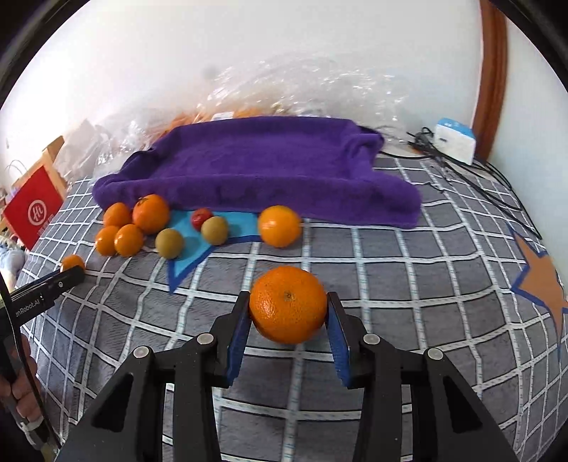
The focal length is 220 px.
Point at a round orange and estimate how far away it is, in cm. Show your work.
Location: (288, 299)
Opposite edges: (249, 305), (326, 305)
Apparent size = 326 - 249 = 77 px
True size ≈ 3.8 cm
Distance from the camera = focal length · true size / apparent size = 220 · 3.8 / 77 = 10.9 cm
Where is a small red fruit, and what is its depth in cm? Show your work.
Location: (204, 214)
Opposite edges: (192, 226), (207, 208)
Apparent size = √((207 - 192)² + (226 - 208)²) = 23 px
True size ≈ 2.1 cm
Distance from the camera = focal length · true size / apparent size = 220 · 2.1 / 23 = 20.1 cm
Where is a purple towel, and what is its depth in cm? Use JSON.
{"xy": [312, 166], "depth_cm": 26.1}
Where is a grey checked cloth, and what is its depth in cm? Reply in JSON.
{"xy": [432, 284], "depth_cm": 14.4}
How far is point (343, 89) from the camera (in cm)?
34.2
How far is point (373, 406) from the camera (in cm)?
4.3
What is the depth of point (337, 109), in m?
0.353
